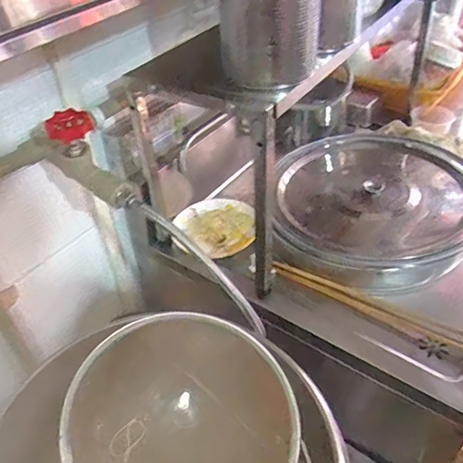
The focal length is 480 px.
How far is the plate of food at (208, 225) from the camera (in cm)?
96.1
